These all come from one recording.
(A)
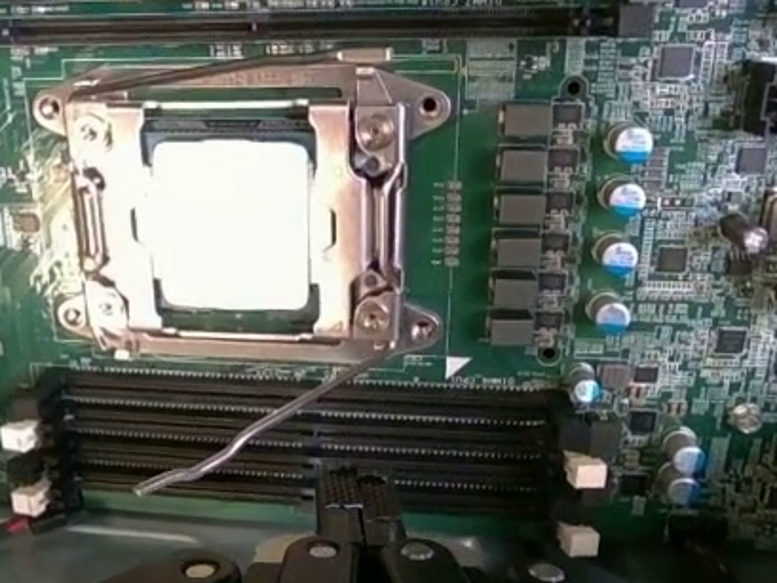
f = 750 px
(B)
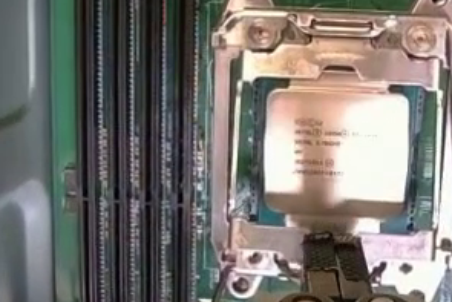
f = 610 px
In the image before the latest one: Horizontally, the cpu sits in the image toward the left.
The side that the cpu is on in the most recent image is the right.
